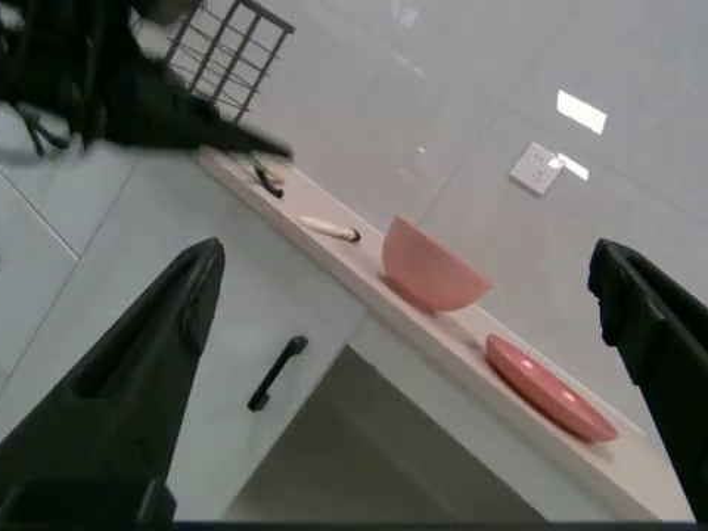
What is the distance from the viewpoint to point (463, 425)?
466mm

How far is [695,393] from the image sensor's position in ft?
0.261

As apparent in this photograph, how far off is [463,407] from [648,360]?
390mm

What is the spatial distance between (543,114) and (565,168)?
0.132 meters

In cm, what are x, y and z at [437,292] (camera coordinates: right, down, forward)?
(9.2, 3.0, 53.2)

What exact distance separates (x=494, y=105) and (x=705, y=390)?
1.091m

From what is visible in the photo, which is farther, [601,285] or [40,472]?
[601,285]

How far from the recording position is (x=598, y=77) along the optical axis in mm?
984

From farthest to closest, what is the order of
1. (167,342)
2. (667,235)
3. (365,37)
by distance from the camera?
(365,37)
(667,235)
(167,342)

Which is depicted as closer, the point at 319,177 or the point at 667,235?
the point at 667,235

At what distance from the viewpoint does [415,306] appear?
55.6cm

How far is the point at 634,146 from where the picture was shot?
947 mm

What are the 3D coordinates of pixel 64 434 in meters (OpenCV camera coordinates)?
(-0.041, 0.024, 0.070)

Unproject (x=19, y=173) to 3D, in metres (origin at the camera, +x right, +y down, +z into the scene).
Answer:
(-0.520, -0.144, 0.769)

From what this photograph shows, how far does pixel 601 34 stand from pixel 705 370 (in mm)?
1141

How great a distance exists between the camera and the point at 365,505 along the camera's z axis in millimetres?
787

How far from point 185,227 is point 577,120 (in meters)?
0.824

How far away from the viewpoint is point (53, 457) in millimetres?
67

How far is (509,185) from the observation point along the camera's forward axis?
1.038 metres

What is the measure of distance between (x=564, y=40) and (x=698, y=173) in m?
0.394

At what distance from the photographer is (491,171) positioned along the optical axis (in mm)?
1056

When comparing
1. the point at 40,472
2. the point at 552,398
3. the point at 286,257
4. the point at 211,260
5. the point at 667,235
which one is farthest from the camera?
the point at 667,235

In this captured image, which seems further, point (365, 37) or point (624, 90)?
point (365, 37)
